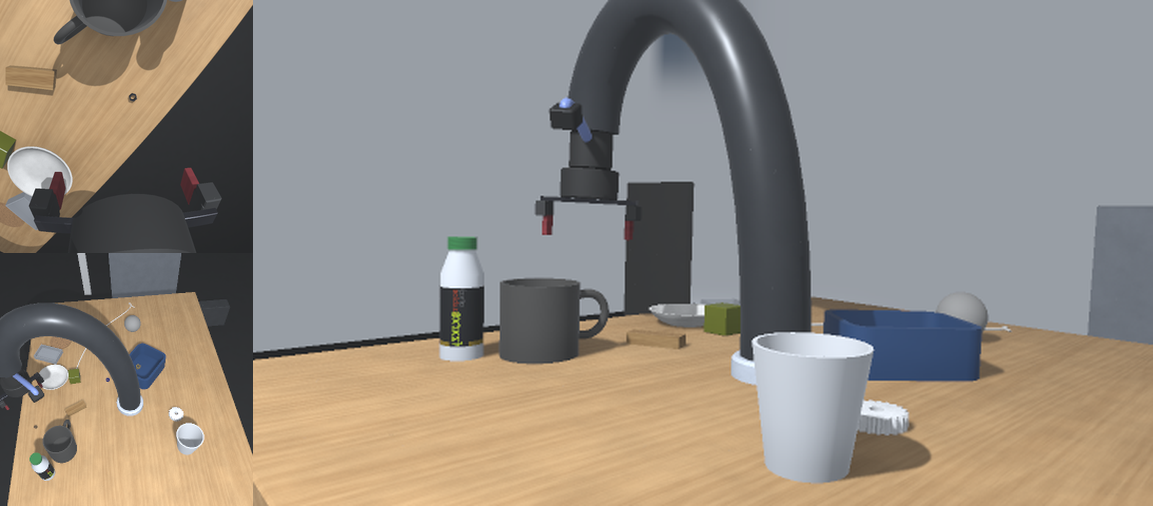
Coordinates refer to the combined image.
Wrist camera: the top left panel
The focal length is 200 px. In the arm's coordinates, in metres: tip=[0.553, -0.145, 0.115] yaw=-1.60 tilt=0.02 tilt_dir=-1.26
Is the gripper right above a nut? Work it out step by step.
Nut: pixel (134, 99)
Where the gripper would land: (116, 120)
Offset right in the image ≈ 0.024 m
Offset up in the image ≈ 0.033 m
Image right, in the arm's axes = (cos(yaw), sin(yaw)) = (cos(-1.60), sin(-1.60)) = (-0.029, -1.000)
Image up, in the arm's axes = (-sin(yaw), cos(yaw)) = (1.000, -0.029)
Move = offset right * image right + offset up * image up = 0.024 * (-0.029, -1.000) + 0.033 * (1.000, -0.029) = (0.032, -0.025) m
New position = tip + move = (0.553, -0.145) + (0.032, -0.025) = (0.585, -0.170) m
Length of the move = sqrt(0.032^2 + (-0.025)^2) = 0.041 m
Lined up (within 0.02 m)? 0.041 >= 0.02, so no
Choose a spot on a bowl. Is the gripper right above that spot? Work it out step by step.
Bowl: pixel (36, 169)
Where the gripper would land: (116, 120)
Offset right in the image ≈ -0.136 m
Offset up in the image ≈ -0.083 m
Image right, in the arm's axes = (cos(yaw), sin(yaw)) = (cos(-1.60), sin(-1.60)) = (-0.029, -1.000)
Image up, in the arm's axes = (-sin(yaw), cos(yaw)) = (1.000, -0.029)
Move = offset right * image right + offset up * image up = -0.136 * (-0.029, -1.000) + (-0.083) * (1.000, -0.029) = (-0.079, 0.138) m
New position = tip + move = (0.553, -0.145) + (-0.079, 0.138) = (0.474, -0.007) m
Length of the move = sqrt((-0.079)^2 + 0.138^2) = 0.159 m
Lined up (within 0.02 m)? 0.159 >= 0.02, so no
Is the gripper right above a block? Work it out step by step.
Block: pixel (30, 77)
Where the gripper would land: (116, 120)
Offset right in the image ≈ -0.111 m
Offset up in the image ≈ 0.073 m
Image right, in the arm's axes = (cos(yaw), sin(yaw)) = (cos(-1.60), sin(-1.60)) = (-0.029, -1.000)
Image up, in the arm's axes = (-sin(yaw), cos(yaw)) = (1.000, -0.029)
Move = offset right * image right + offset up * image up = -0.111 * (-0.029, -1.000) + 0.073 * (1.000, -0.029) = (0.076, 0.109) m
New position = tip + move = (0.553, -0.145) + (0.076, 0.109) = (0.629, -0.036) m
Length of the move = sqrt(0.076^2 + 0.109^2) = 0.133 m
Lined up (within 0.02 m)? 0.133 >= 0.02, so no
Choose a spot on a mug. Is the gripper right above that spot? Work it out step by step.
Mug: pixel (111, 17)
Where the gripper would land: (116, 120)
Offset right in the image ≈ -0.006 m
Offset up in the image ≈ 0.141 m
Image right, in the arm's axes = (cos(yaw), sin(yaw)) = (cos(-1.60), sin(-1.60)) = (-0.029, -1.000)
Image up, in the arm's axes = (-sin(yaw), cos(yaw)) = (1.000, -0.029)
Move = offset right * image right + offset up * image up = -0.006 * (-0.029, -1.000) + 0.141 * (1.000, -0.029) = (0.141, 0.002) m
New position = tip + move = (0.553, -0.145) + (0.141, 0.002) = (0.694, -0.143) m
Length of the move = sqrt(0.141^2 + 0.002^2) = 0.141 m
Lined up (within 0.02 m)? 0.141 >= 0.02, so no
